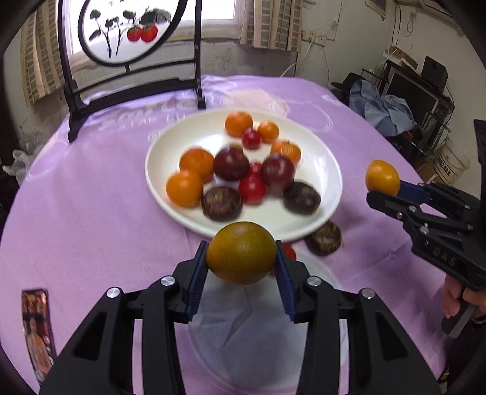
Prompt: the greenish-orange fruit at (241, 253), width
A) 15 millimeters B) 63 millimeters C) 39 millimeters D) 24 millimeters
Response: C) 39 millimeters

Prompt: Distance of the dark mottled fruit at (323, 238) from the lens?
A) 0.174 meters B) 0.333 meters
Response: A) 0.174 meters

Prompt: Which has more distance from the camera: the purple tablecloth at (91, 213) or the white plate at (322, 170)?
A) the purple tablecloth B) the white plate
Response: B) the white plate

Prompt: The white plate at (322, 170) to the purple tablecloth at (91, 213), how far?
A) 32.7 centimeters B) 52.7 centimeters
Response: A) 32.7 centimeters

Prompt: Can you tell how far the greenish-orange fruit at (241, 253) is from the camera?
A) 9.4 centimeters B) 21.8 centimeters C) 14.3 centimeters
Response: A) 9.4 centimeters

